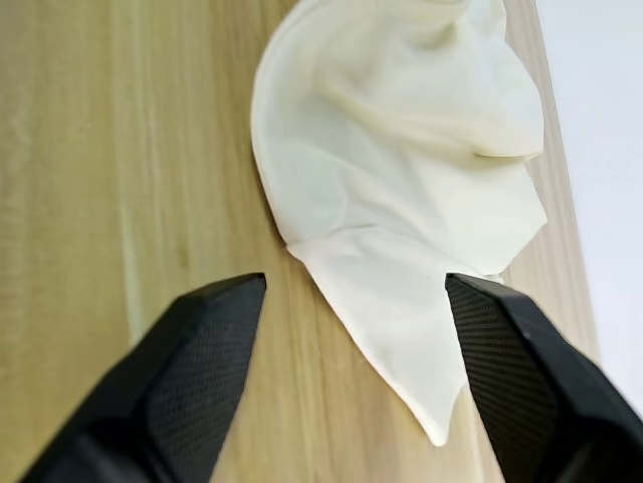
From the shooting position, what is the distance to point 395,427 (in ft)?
0.552

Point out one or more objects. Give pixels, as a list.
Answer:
- crumpled pale-yellow shirt (402, 171)
- wooden worktop (122, 152)

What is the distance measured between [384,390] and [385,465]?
3.6cm

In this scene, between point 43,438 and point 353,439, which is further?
point 353,439

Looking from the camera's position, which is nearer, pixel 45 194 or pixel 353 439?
pixel 45 194

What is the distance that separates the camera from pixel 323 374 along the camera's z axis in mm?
142

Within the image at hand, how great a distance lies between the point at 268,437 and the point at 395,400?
80 millimetres

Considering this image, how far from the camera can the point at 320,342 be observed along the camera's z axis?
14.3cm

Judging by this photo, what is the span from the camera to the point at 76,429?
0.148ft

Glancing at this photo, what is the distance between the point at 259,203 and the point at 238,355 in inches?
2.72

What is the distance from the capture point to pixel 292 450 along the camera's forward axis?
0.415ft

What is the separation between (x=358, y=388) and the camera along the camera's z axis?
6.08 inches

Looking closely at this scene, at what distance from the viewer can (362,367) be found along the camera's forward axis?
0.520ft

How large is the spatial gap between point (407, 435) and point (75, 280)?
0.173 metres

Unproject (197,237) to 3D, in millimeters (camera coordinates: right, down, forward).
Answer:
(-48, -7, 112)

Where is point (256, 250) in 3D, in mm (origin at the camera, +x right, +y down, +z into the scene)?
(-30, -3, 126)

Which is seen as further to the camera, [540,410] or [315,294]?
[315,294]

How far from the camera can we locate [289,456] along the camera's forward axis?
125 millimetres
